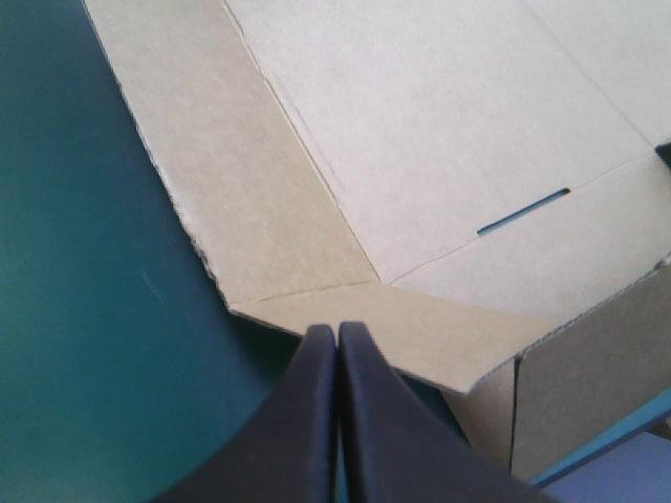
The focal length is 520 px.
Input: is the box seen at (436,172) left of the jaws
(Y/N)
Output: N
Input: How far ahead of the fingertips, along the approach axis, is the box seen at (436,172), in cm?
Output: 17.7 centimeters
